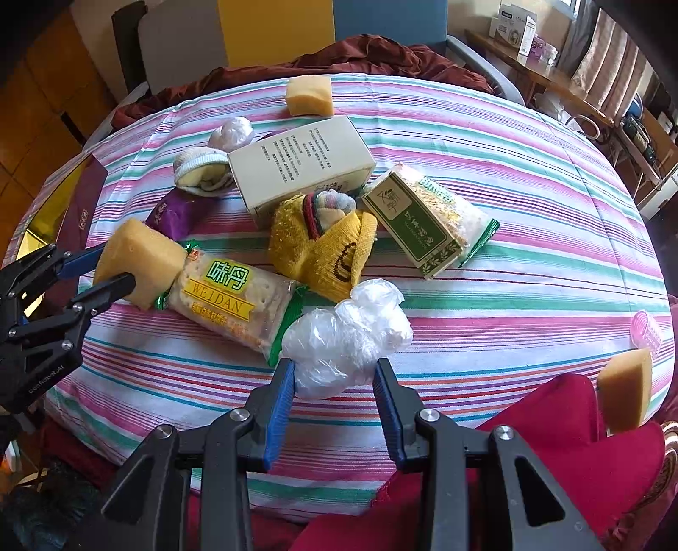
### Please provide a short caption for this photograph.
Robot grippers at a table of assorted items

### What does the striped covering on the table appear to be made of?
It appears to be made of woven fabric.

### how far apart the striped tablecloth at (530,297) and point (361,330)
about 15.9cm

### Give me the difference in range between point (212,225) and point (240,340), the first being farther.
about 5.2cm

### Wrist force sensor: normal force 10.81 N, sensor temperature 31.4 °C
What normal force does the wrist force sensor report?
10.81 N

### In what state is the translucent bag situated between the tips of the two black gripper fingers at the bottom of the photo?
The bag is crumpled into a bunched-up shape.

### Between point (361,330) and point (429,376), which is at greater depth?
point (429,376)

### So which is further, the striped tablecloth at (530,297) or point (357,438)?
the striped tablecloth at (530,297)

